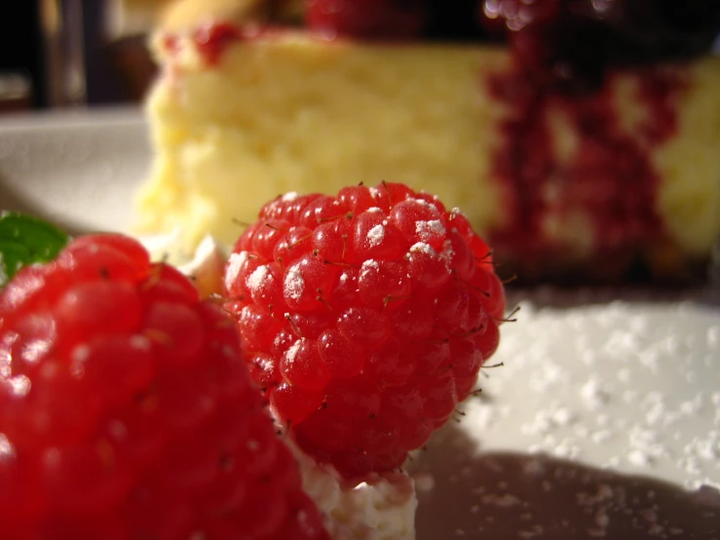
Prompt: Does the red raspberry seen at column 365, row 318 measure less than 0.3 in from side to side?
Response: No.

